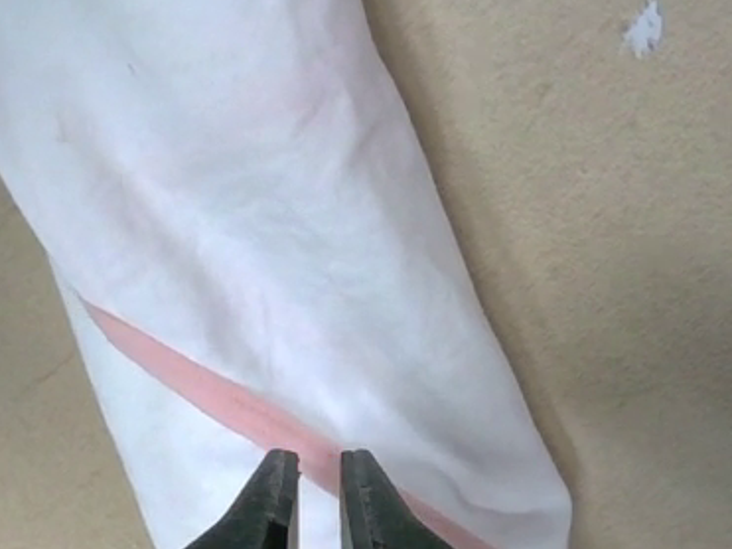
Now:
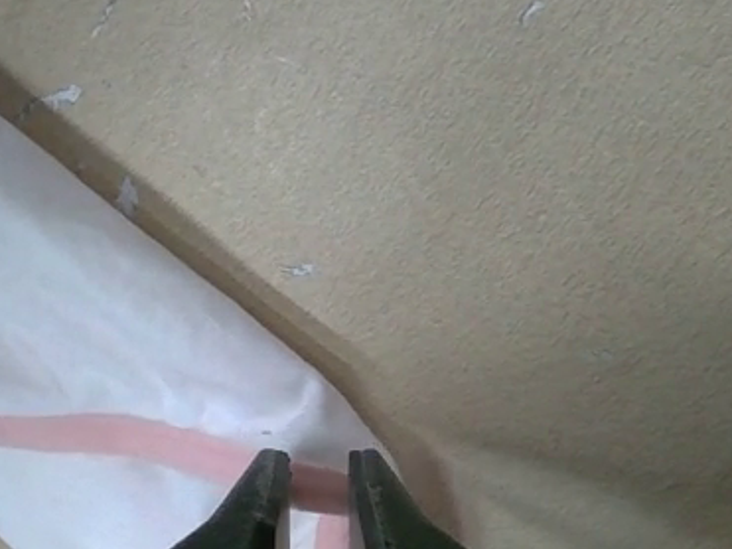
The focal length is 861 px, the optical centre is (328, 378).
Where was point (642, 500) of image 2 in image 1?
out of view
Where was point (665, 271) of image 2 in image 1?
out of view
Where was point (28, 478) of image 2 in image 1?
[397, 389]
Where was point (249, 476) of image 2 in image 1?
on the gripper
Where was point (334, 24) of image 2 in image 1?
out of view
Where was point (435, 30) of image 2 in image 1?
out of view
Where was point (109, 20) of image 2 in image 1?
out of view
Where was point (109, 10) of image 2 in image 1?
out of view
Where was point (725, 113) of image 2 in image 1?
out of view
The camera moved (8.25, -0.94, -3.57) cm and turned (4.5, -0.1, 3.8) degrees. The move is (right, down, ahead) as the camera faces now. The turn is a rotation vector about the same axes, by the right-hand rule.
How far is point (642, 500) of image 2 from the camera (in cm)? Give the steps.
Same point in image 1: out of view, so can't triangulate
Estimated depth: about 15.2 cm
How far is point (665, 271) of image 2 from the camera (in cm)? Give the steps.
Same point in image 1: out of view, so can't triangulate
Estimated depth: about 13.5 cm
